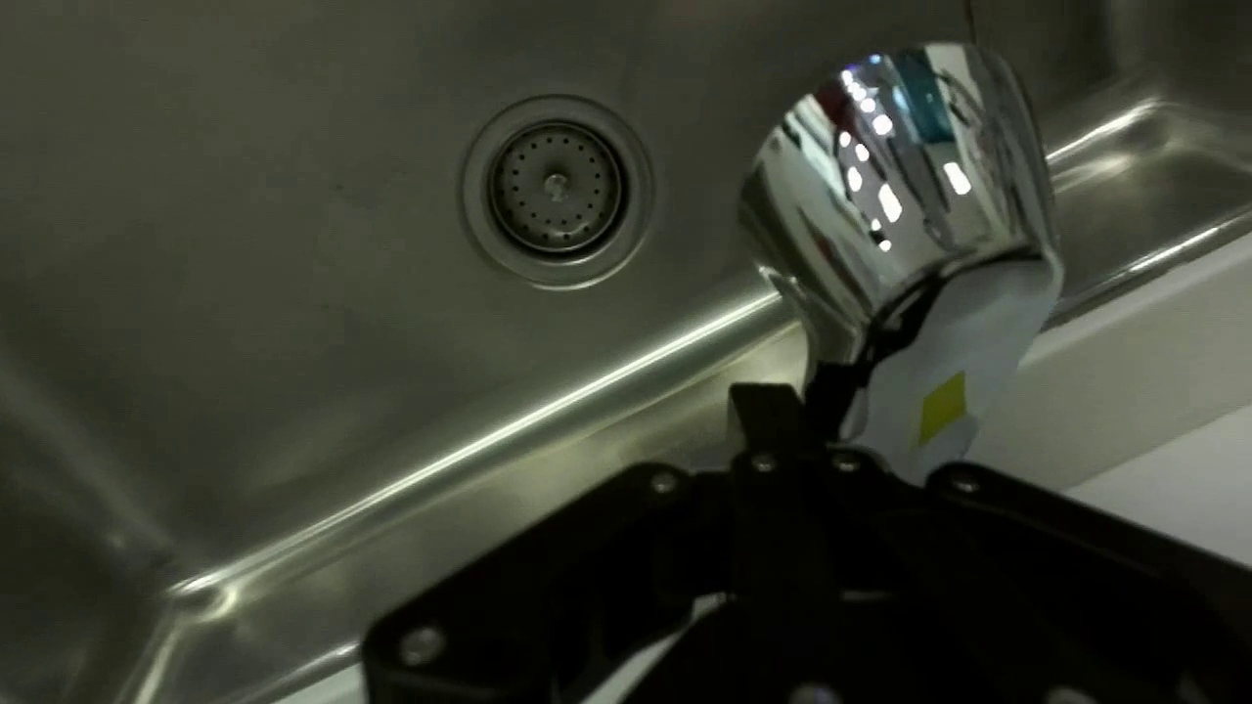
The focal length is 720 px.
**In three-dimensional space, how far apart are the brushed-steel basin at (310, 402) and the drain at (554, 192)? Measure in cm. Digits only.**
20.7

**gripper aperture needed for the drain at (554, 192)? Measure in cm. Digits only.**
7.6

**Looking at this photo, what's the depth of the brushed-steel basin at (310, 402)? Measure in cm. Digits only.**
46.1

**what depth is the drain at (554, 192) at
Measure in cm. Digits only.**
42.9

